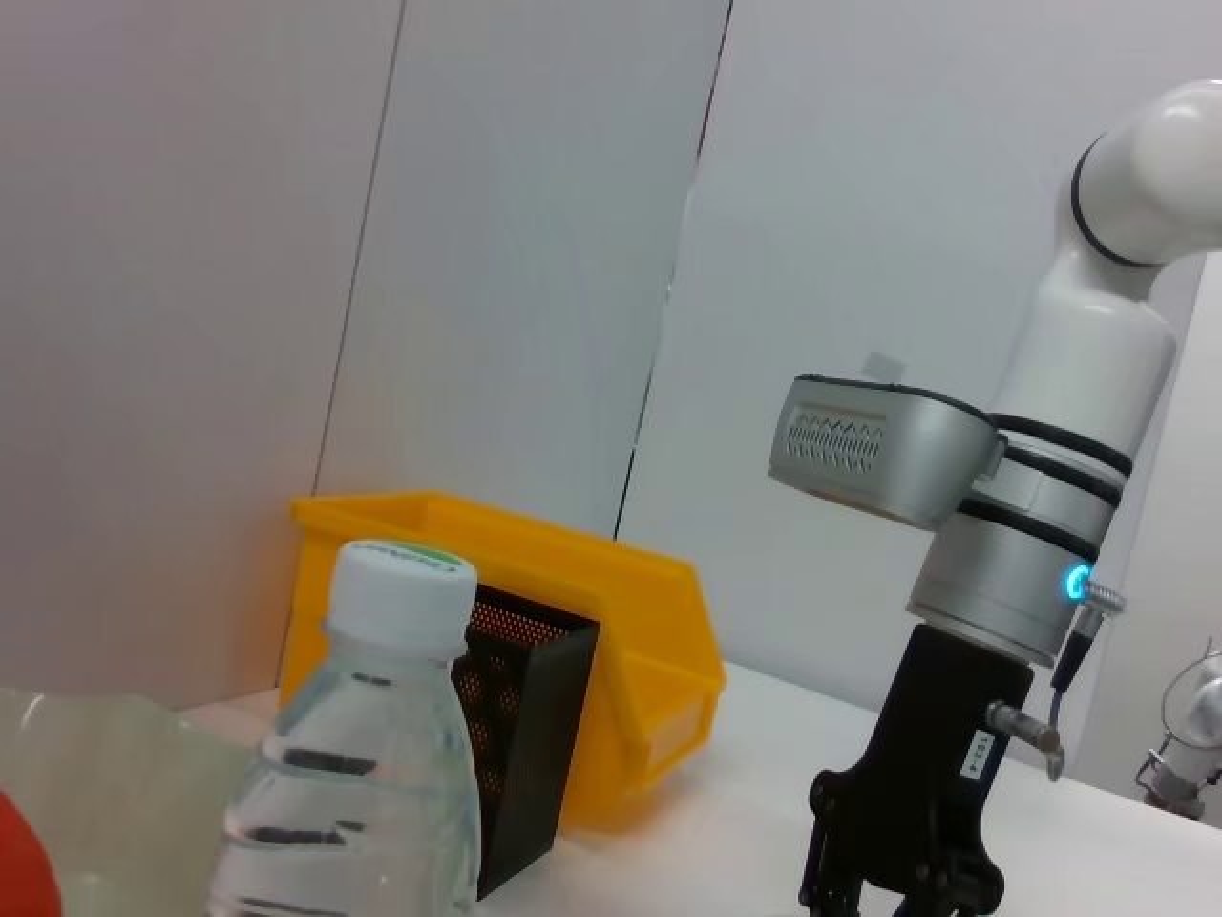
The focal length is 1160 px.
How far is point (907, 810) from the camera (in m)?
0.433
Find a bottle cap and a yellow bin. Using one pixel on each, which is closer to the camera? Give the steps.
Bottle cap: pixel (401, 597), depth ~ 24.9 cm
Yellow bin: pixel (659, 677), depth ~ 67.9 cm
Comparison: 24.9 < 67.9
Closer: bottle cap
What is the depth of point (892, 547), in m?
0.948
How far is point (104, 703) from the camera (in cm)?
46.3
